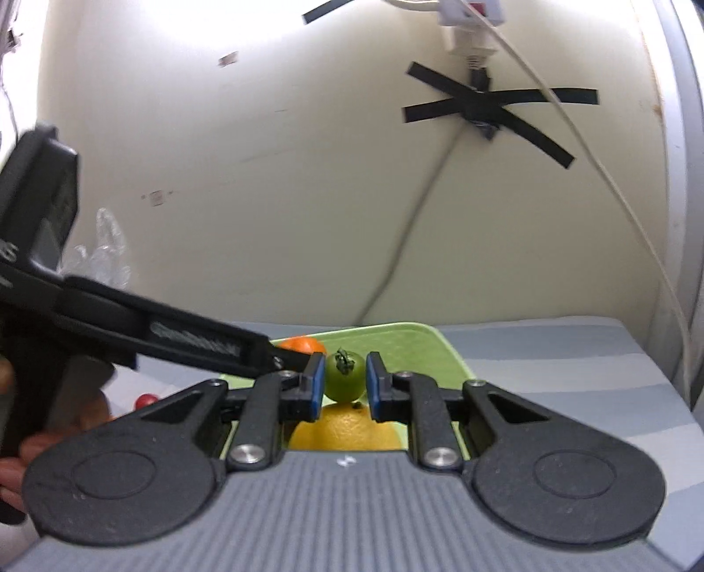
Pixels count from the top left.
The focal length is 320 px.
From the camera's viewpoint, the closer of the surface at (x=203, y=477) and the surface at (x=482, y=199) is the surface at (x=203, y=477).
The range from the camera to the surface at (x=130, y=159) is 18.9 inches.
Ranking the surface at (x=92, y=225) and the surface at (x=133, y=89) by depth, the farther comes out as the surface at (x=92, y=225).
